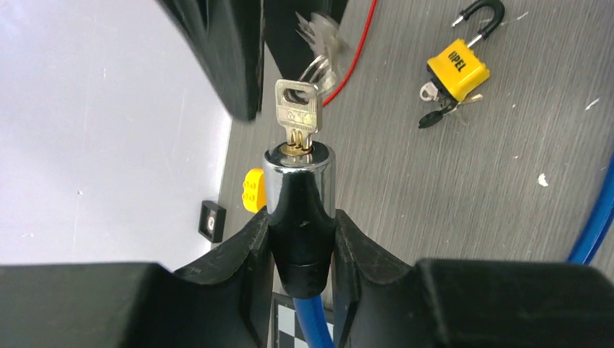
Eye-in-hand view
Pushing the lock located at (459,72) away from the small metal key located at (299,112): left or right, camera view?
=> right
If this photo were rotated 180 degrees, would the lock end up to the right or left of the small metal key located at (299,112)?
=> left
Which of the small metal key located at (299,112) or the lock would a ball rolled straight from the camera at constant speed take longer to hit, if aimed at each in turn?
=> the lock
